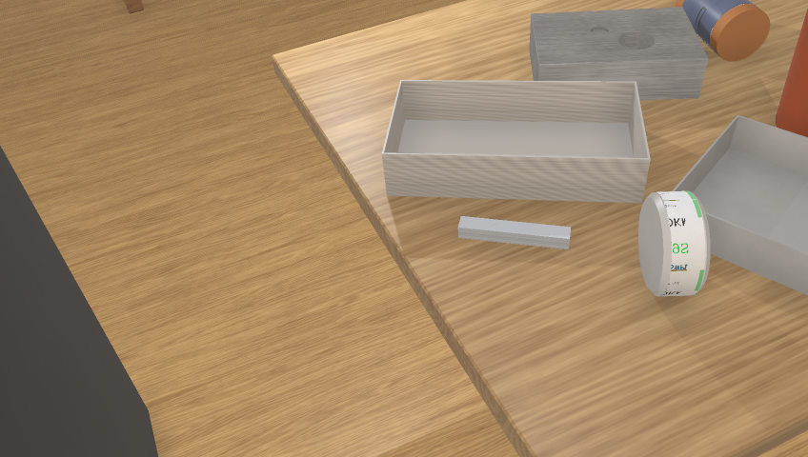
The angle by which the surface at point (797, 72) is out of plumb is 1 degree.
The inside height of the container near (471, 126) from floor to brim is 2.0 inches.
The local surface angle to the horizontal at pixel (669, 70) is 90 degrees.
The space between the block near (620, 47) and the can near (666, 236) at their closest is 9.1 inches.
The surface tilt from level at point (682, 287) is 80 degrees.
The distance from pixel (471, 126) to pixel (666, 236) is 12.0 inches.
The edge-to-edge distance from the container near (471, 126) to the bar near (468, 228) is 1.6 inches.
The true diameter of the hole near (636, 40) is 1.6 inches.
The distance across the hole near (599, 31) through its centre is 0.8 inches.
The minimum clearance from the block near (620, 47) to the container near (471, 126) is 1.4 inches.
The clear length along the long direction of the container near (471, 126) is 9.6 inches.
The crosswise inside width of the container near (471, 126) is 5.0 inches.
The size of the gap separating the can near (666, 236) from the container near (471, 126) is 2.2 inches.
